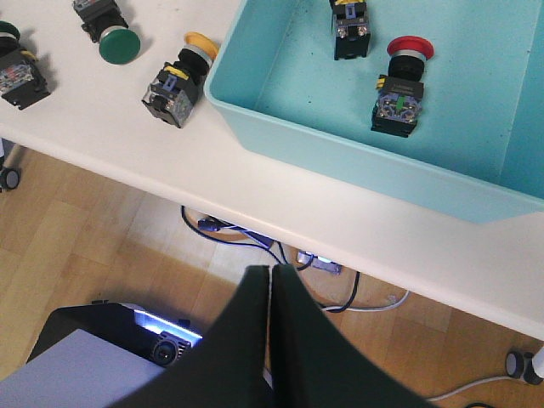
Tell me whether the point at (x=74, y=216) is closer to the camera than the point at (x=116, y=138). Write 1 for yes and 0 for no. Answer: 0
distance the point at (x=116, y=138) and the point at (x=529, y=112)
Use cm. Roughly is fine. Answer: 35
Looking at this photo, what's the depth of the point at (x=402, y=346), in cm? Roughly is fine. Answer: 103
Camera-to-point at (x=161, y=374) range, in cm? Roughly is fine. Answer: 6
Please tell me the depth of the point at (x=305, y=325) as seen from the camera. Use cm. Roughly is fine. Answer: 8
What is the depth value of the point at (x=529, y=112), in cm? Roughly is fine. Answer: 34
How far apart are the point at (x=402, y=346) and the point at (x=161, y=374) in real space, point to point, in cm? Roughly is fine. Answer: 109
